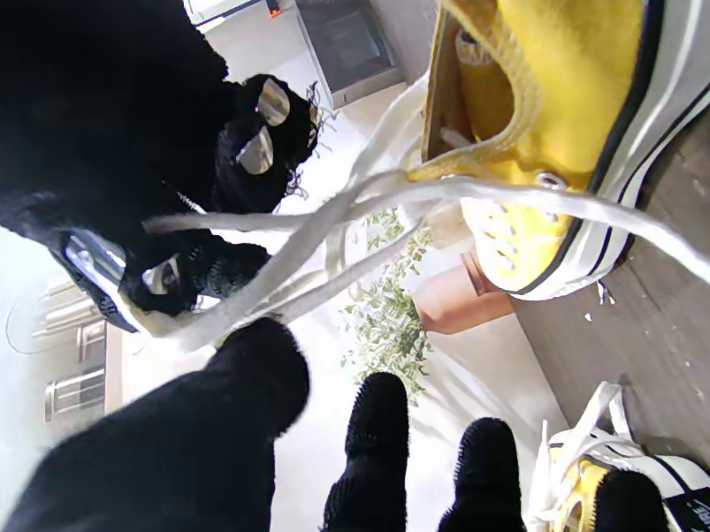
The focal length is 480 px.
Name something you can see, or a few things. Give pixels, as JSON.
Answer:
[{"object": "white laces", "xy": [324, 223]}]

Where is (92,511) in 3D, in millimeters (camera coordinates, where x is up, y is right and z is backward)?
(-28, -30, -52)

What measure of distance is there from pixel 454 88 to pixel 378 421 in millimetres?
93

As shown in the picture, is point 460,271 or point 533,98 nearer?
point 533,98

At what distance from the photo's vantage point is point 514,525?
10.8 centimetres

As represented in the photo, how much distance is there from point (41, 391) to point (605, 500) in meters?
0.786

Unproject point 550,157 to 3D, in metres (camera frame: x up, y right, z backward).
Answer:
(0.027, 0.048, -0.122)

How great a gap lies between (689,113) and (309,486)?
53.7cm

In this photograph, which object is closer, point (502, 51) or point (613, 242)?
point (502, 51)

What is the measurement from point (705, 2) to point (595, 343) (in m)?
0.246

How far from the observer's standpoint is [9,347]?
726 millimetres

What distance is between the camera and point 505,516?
10.9 centimetres

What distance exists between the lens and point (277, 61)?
32.35 inches

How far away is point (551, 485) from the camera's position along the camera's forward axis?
0.874 feet

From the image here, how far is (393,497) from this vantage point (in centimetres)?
10.6

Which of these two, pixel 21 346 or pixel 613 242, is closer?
pixel 613 242

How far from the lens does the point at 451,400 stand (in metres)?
0.541

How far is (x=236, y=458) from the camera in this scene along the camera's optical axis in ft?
0.203
